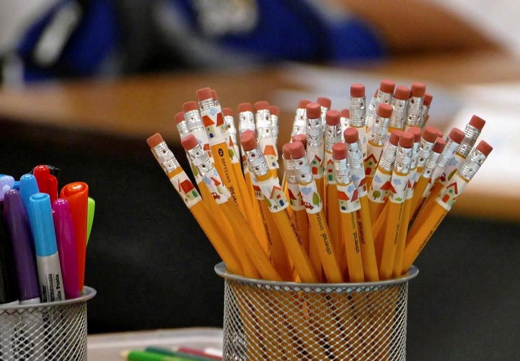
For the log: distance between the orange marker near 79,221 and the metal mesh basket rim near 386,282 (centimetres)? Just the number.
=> 14.7
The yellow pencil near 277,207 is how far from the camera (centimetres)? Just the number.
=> 46.6
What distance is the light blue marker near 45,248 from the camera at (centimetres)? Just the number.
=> 46.8
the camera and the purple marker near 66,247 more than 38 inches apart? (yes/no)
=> No
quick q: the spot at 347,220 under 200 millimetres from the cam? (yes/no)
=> No
